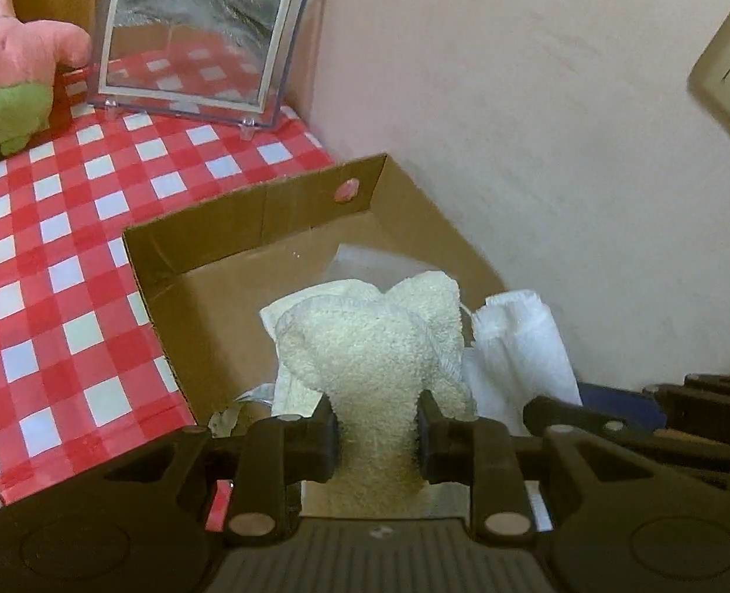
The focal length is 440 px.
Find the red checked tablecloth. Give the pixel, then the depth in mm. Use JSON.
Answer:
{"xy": [29, 251], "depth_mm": 272}

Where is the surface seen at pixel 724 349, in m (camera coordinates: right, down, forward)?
(0.197, 0.030, 0.179)

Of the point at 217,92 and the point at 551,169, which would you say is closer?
the point at 551,169

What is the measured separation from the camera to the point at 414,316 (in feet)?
0.481

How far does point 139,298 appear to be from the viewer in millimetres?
280

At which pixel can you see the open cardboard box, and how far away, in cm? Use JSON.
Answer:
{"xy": [250, 228], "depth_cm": 30.5}

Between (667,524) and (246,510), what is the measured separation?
6.9 centimetres

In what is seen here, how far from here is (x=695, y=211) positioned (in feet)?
0.572

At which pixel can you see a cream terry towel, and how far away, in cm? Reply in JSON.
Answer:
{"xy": [374, 356], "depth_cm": 12.9}

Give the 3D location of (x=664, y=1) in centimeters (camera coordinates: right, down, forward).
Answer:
(14.7, -14.7, 14.0)

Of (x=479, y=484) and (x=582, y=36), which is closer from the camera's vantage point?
(x=479, y=484)

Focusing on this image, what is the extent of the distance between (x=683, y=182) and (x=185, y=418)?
31.3cm

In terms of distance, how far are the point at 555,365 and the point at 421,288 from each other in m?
0.065

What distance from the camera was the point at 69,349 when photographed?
0.804 ft

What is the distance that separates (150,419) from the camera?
239 millimetres

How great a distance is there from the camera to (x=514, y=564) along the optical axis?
50 mm

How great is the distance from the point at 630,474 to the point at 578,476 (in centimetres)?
1.3

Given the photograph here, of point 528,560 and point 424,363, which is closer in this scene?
point 528,560

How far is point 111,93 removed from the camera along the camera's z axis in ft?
1.185

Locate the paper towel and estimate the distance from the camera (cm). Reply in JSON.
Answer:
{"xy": [520, 343], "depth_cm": 17.4}

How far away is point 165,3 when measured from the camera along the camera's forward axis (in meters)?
0.314
